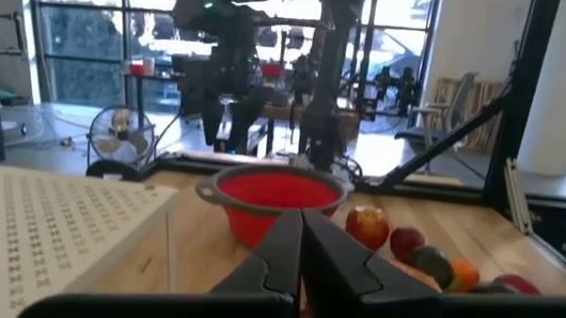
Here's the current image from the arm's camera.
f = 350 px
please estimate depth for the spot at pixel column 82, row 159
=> It's roughly 342.6 centimeters from the lens.
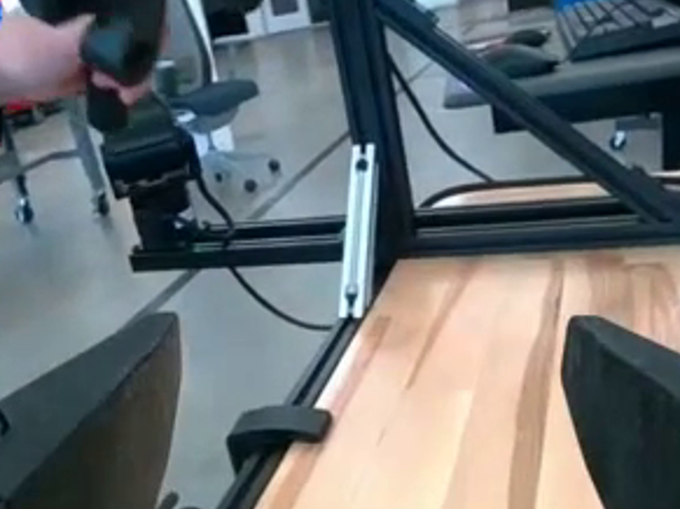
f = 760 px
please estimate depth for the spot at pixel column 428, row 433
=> It's roughly 44.0 centimeters from the lens.
